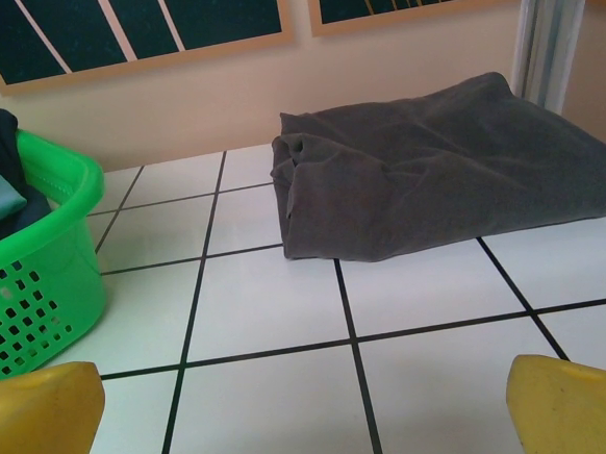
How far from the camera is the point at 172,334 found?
0.256m

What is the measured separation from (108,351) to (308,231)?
0.484 feet

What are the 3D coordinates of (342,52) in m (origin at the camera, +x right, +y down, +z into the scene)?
(0.042, -0.189, 0.446)

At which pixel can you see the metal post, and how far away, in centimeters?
(555,27), 41.7 centimeters

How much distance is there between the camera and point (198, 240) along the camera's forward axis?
1.110 ft

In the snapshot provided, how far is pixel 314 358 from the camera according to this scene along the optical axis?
22.6 cm

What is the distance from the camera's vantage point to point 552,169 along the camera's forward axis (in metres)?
0.287

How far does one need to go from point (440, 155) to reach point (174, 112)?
11.90 inches

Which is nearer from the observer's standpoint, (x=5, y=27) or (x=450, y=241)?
(x=450, y=241)

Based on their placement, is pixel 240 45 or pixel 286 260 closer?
pixel 286 260

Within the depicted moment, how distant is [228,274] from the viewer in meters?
0.296

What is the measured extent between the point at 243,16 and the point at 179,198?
0.198m

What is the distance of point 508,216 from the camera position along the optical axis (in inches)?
11.00

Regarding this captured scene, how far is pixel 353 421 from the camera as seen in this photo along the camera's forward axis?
19.4 cm

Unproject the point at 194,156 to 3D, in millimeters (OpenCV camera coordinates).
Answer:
(-132, -85, 496)

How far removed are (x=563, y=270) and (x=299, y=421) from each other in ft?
0.598

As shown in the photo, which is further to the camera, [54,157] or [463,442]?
[54,157]

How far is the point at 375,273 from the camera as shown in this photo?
0.900ft
